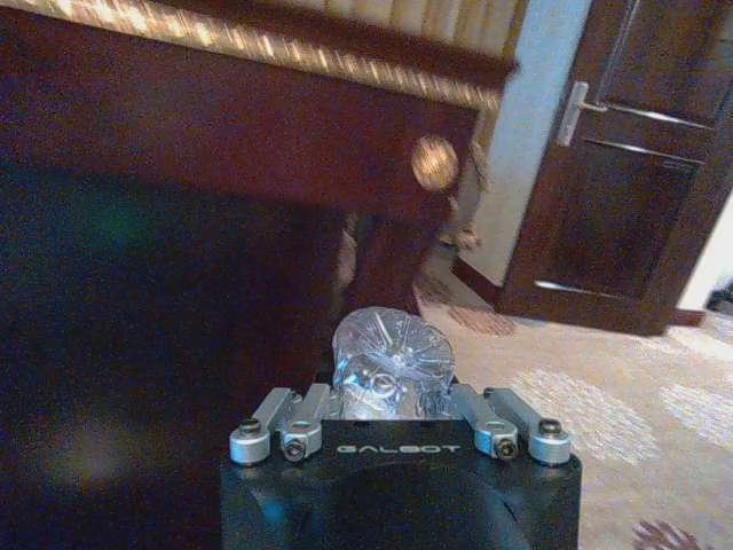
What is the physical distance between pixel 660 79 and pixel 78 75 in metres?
2.048

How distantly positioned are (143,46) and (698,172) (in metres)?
2.208

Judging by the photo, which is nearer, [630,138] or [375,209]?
[375,209]

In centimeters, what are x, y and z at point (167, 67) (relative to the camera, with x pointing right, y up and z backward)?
(-14.7, 16.0, -33.7)

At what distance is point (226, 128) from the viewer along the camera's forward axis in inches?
14.40

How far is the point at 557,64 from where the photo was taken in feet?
6.015

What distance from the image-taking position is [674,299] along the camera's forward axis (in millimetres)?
2093

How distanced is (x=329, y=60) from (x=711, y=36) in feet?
6.618

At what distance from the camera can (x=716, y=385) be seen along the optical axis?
179.0cm

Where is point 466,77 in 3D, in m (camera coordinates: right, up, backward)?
(0.092, 0.176, -0.392)

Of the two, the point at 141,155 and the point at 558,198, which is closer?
the point at 141,155

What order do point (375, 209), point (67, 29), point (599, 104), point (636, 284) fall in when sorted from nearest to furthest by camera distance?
1. point (67, 29)
2. point (375, 209)
3. point (599, 104)
4. point (636, 284)

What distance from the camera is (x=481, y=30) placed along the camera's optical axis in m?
2.473

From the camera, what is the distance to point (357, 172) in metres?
0.404

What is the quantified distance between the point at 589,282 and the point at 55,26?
2134 millimetres

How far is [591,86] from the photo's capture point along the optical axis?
1.724 m

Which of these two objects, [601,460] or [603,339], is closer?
[601,460]

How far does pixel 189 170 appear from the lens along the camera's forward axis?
1.228 ft

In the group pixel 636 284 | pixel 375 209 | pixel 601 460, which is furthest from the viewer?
pixel 636 284

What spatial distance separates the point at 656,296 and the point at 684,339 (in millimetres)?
339

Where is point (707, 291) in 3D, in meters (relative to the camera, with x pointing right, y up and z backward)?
(1.817, -0.071, -2.342)

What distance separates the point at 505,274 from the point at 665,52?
1.041 m

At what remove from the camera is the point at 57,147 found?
0.345 meters
